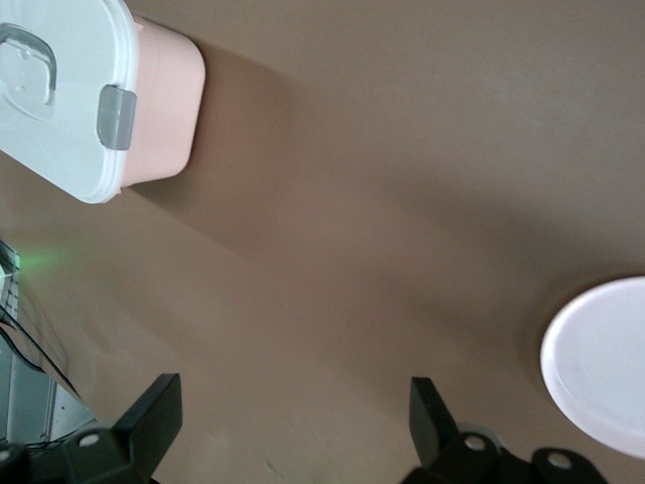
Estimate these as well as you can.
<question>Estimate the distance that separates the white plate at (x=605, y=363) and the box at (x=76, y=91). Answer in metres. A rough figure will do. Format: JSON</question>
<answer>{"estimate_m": 0.63}</answer>
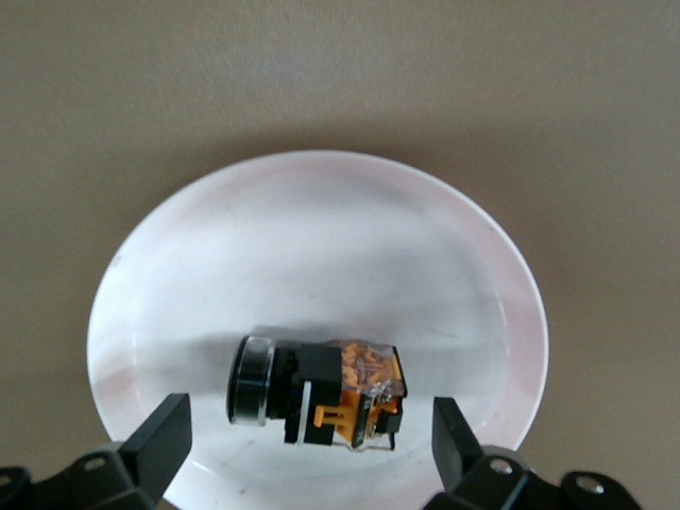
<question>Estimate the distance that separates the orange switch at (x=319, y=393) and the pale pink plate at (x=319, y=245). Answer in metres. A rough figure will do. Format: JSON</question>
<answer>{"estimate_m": 0.06}</answer>
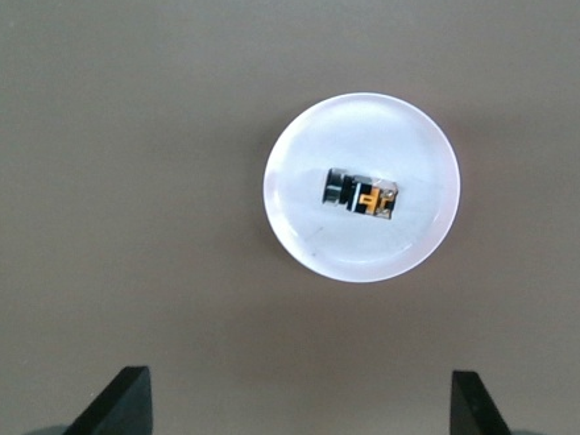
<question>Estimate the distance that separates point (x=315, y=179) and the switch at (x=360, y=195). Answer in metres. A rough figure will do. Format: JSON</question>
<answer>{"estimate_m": 0.05}</answer>
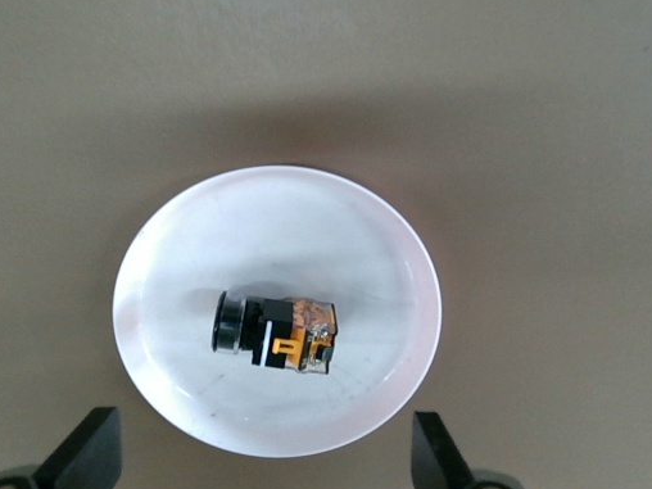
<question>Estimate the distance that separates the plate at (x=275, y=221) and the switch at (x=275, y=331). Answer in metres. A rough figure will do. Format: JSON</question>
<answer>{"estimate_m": 0.06}</answer>
